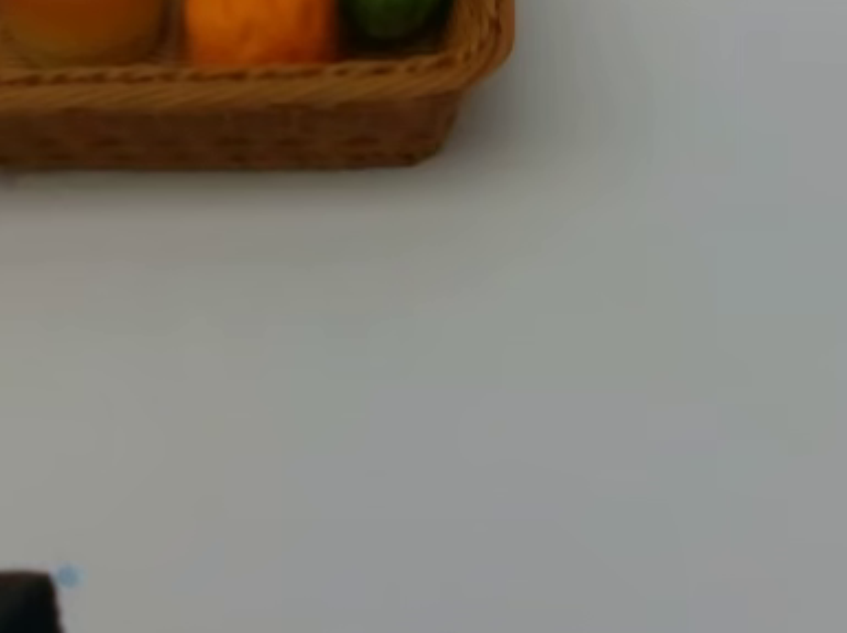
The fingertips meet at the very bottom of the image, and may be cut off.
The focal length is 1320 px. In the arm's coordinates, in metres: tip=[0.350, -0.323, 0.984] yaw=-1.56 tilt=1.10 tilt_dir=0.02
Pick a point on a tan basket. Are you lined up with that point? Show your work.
Tan basket: at (135, 126)
Spot straight below the gripper: below the picture
Error right in the picture ≈ -0.147 m
Error up in the picture ≈ 0.320 m
Picture right, in the arm's axes = (cos(yaw), sin(yaw)) = (cos(-1.56), sin(-1.56)) = (0.011, -1.000)
Picture up, in the arm's axes = (-sin(yaw), cos(yaw)) = (1.000, 0.011)
Move = error right × picture right + error up × picture up = -0.147 × (0.011, -1.000) + 0.320 × (1.000, 0.011) = (0.318, 0.151) m
Goal = tip + move = (0.350, -0.323) + (0.318, 0.151) = (0.668, -0.172) m
Length of the move = √(0.318² + 0.151²) = 0.352 m
Lined up (within 0.02 m)? 0.352 ≥ 0.02, so no
